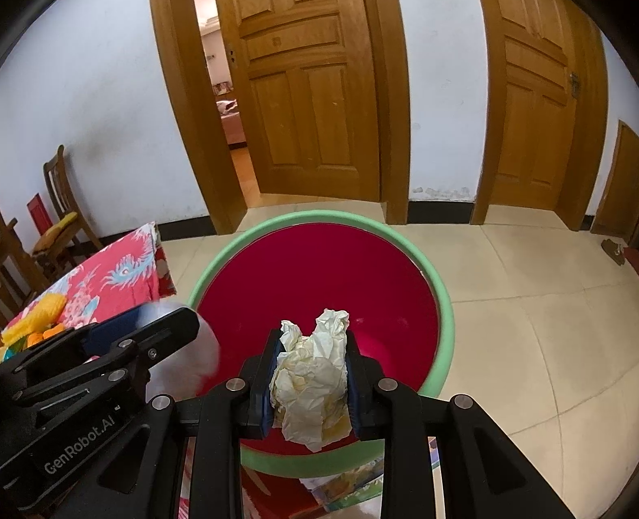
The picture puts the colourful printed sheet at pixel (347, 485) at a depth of 0.26 meters.
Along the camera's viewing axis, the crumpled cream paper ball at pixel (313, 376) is 0.07 meters out.
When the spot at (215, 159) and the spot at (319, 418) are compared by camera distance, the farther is the spot at (215, 159).
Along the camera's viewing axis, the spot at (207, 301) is 0.25 meters out.
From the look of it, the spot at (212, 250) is 1.22 meters from the camera.
